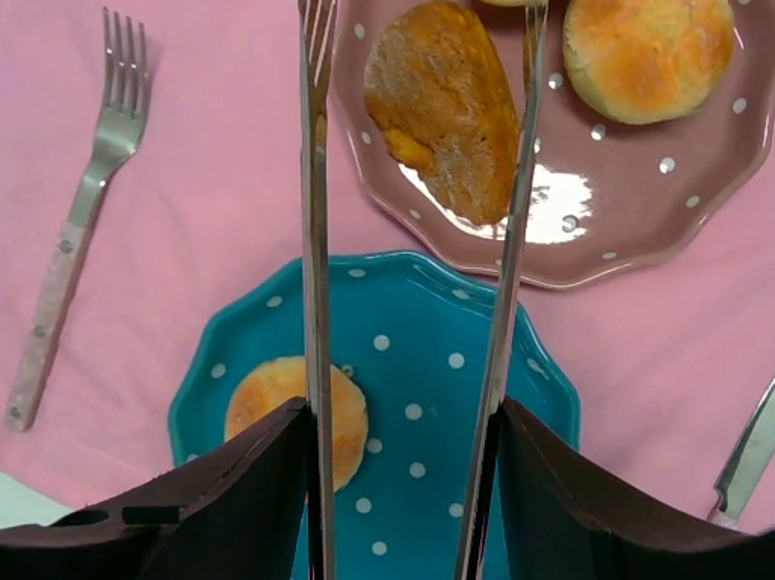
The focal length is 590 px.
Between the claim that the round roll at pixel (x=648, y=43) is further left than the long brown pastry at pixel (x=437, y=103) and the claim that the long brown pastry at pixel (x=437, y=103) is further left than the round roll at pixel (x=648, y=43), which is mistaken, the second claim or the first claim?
the first claim
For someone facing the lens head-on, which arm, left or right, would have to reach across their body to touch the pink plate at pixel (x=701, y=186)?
right
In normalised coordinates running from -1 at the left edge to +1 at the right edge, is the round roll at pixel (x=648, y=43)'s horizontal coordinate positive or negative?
positive
